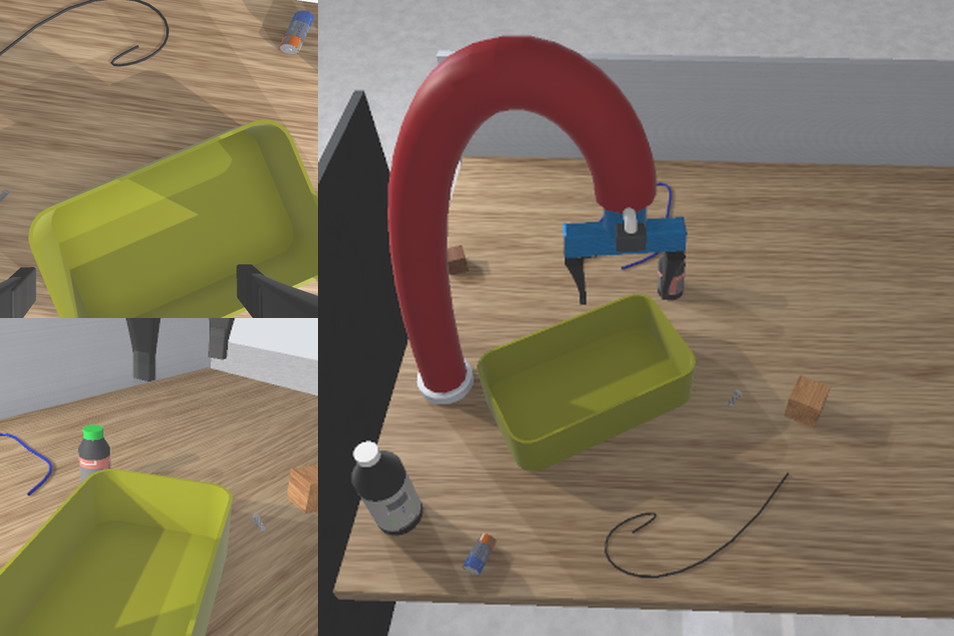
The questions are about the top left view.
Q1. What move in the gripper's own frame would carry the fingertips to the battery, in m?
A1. right 0.212m, then up 0.233m, then forward 0.236m

